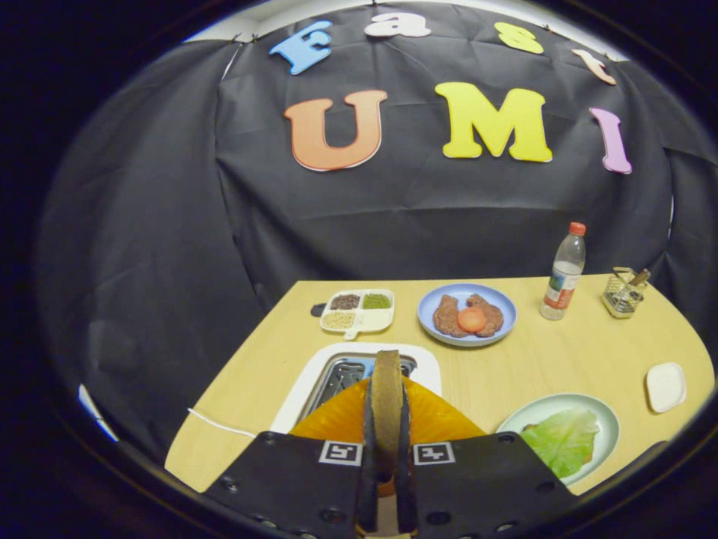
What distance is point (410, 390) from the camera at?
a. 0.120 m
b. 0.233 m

a

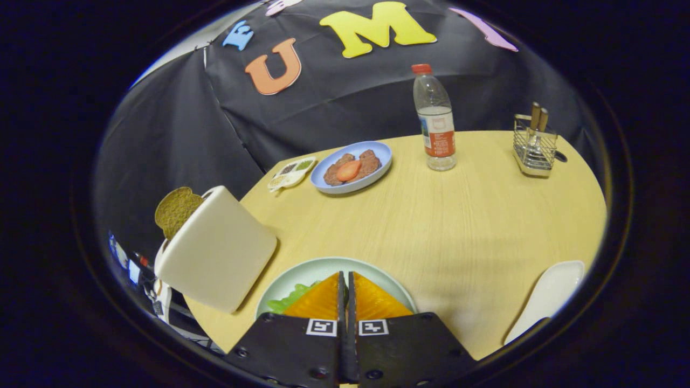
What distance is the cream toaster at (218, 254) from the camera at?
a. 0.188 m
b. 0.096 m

a

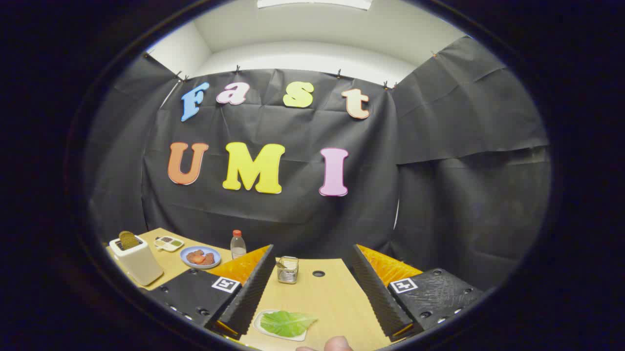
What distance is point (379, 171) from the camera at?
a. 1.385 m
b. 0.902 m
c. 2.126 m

b

